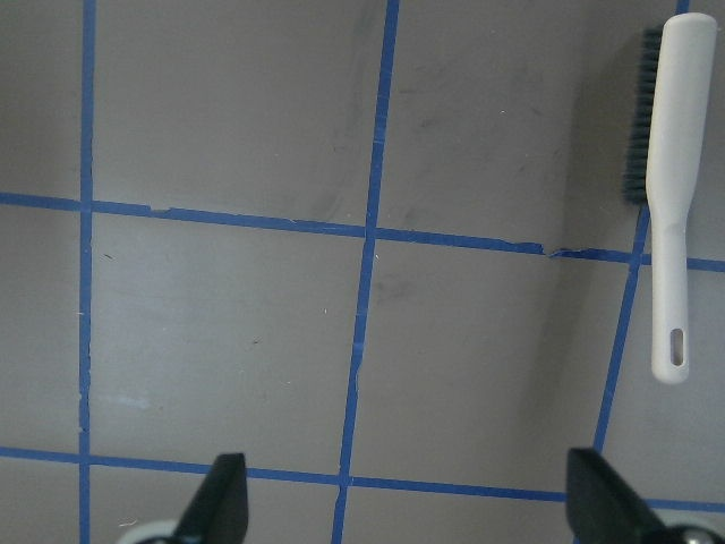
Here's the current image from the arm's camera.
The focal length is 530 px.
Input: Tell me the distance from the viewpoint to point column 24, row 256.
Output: around 45.5 cm
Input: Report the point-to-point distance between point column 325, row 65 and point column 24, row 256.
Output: around 30.7 cm
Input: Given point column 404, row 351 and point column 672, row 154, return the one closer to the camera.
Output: point column 672, row 154
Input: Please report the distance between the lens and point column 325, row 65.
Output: around 42.8 cm
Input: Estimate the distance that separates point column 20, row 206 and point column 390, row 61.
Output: around 33.5 cm
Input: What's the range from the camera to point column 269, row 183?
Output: around 44.6 cm
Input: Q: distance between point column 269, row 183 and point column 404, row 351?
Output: around 19.2 cm
